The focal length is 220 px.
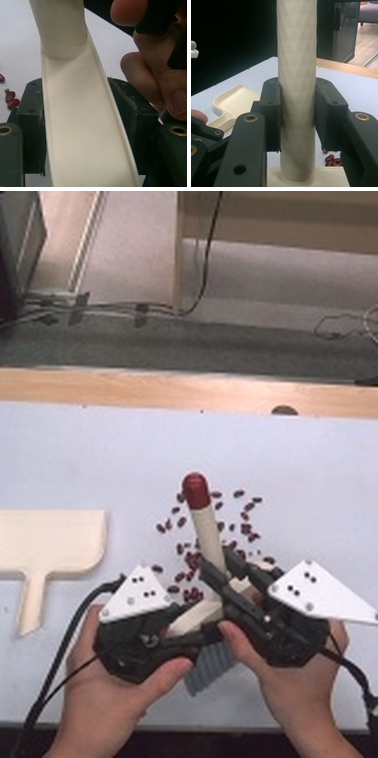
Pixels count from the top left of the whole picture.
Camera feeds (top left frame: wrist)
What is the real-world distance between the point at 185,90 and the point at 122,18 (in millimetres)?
50

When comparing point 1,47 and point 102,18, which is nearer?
point 1,47

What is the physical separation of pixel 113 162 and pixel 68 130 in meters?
0.017

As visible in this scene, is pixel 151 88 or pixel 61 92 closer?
pixel 61 92

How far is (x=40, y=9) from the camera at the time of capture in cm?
7.9

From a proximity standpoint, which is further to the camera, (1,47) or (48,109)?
(1,47)

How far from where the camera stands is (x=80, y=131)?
72 mm

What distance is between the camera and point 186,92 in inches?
4.83

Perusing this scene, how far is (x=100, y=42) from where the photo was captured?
406mm

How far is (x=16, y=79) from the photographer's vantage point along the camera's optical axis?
25.4 cm

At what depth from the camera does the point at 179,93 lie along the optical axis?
12.3 centimetres

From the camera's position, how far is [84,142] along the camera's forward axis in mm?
70

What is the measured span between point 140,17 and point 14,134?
82 millimetres

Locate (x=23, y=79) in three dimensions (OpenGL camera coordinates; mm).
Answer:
(-86, 17, -258)

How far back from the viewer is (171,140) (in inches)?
2.86

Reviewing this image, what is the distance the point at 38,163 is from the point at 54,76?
1.28 inches

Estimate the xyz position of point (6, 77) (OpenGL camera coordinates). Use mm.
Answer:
(-104, 19, -248)

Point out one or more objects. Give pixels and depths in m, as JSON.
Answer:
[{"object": "handle", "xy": [65, 19], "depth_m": 0.084}]
